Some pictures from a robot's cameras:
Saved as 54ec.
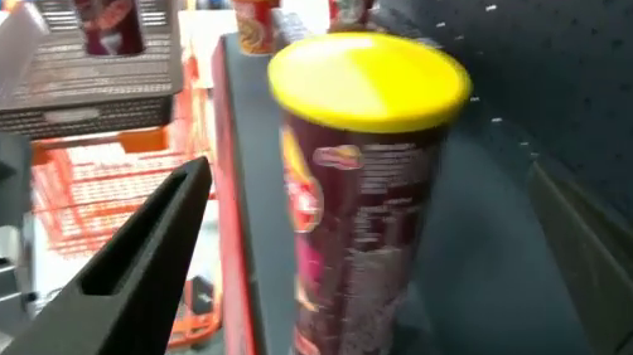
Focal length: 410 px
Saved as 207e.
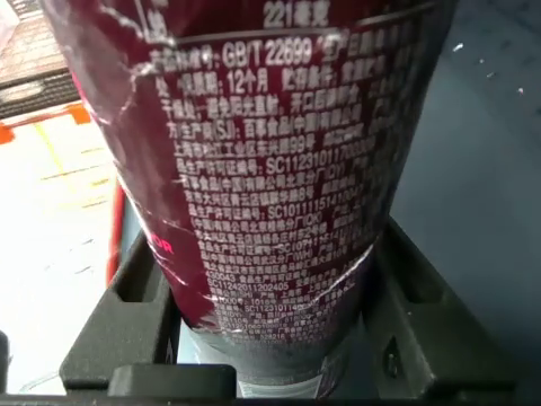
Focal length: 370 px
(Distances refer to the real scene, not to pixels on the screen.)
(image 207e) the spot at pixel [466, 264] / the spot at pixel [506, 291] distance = 2 centimeters
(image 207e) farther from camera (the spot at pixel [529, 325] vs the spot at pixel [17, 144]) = The spot at pixel [17, 144]
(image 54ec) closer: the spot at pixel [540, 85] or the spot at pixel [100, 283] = The spot at pixel [100, 283]
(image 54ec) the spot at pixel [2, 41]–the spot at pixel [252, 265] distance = 86 centimeters
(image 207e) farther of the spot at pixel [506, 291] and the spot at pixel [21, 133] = The spot at pixel [21, 133]
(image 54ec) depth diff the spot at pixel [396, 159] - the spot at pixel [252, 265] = -20 centimeters
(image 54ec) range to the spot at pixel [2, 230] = 46 centimeters
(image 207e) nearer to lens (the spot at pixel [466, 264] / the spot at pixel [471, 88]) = The spot at pixel [466, 264]
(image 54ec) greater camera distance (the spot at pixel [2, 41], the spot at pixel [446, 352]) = The spot at pixel [2, 41]
